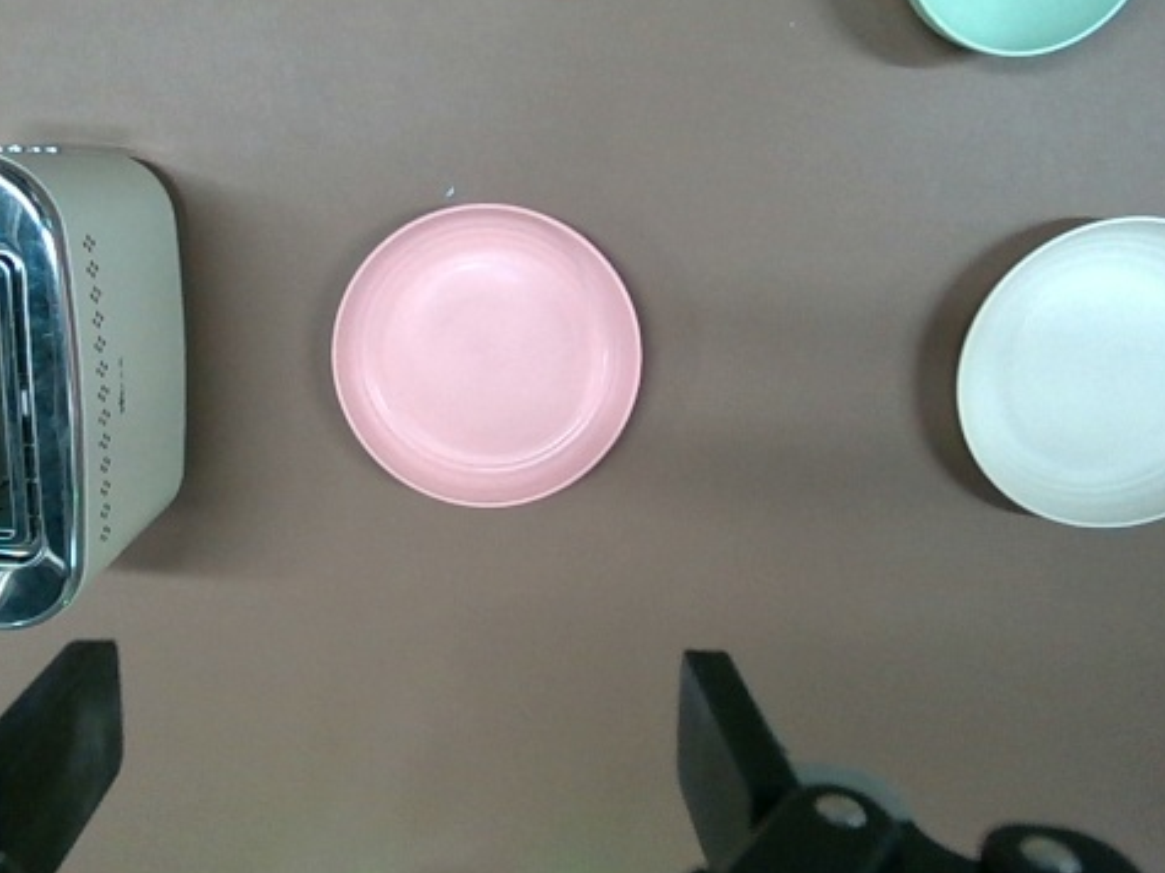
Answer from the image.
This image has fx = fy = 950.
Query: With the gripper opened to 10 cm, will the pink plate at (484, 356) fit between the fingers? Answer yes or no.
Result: No.
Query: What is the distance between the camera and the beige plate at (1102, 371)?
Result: Approx. 59.1 cm.
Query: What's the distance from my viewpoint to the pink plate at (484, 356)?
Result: Approx. 63.0 cm.
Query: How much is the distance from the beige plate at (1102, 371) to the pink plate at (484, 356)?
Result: Approx. 38.9 cm.
